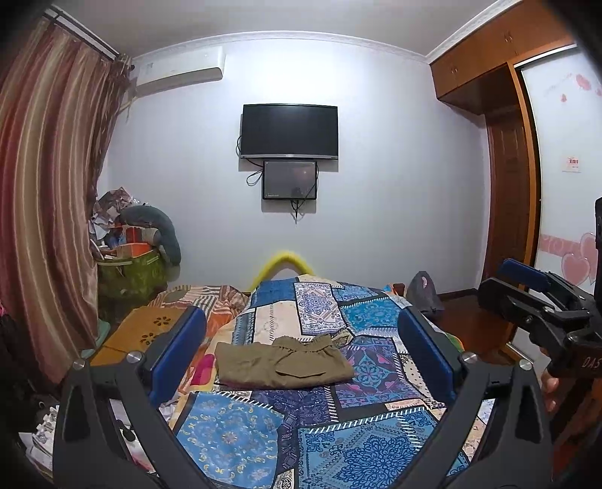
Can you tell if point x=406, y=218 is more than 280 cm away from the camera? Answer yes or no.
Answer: no
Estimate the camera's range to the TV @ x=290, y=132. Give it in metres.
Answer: Estimated at 1.595 m.
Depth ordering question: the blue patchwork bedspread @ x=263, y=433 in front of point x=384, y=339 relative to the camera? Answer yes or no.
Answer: yes
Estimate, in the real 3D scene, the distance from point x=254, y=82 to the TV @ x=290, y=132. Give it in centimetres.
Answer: I'd say 58.2 cm.
